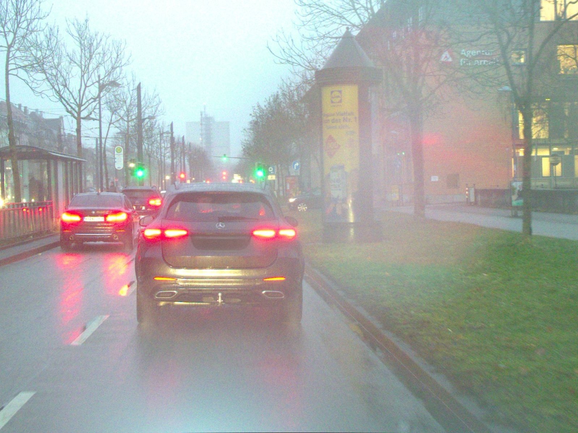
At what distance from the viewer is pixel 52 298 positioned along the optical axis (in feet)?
41.8

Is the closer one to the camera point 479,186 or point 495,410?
point 495,410

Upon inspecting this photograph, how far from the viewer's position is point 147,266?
503 inches

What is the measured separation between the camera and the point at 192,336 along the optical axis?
1290 centimetres

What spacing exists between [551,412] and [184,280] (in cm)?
592

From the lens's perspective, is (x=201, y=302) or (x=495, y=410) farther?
(x=201, y=302)

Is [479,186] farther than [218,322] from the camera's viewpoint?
Yes

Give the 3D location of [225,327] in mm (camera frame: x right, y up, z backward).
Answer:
(-661, -1153, -12874)

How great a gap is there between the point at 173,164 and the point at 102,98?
38685 mm

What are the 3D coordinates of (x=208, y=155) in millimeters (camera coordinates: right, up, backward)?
(-833, 630, -12842)

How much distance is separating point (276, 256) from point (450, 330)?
2.04m

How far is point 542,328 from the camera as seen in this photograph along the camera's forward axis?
1190cm

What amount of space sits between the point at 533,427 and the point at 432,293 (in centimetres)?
886

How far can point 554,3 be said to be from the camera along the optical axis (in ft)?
78.8

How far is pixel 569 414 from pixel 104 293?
249 inches

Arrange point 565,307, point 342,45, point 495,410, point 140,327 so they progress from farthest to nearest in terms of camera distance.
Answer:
point 342,45 → point 565,307 → point 140,327 → point 495,410

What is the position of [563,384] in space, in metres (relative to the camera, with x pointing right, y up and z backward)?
(1.90, -1.16, -8.62)

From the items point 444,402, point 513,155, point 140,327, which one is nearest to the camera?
point 444,402

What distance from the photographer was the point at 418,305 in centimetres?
1461

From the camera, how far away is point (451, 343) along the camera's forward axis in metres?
11.0

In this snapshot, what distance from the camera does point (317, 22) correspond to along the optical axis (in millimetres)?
38418

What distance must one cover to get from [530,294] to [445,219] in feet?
73.2

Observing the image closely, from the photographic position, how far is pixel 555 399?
7.93 meters
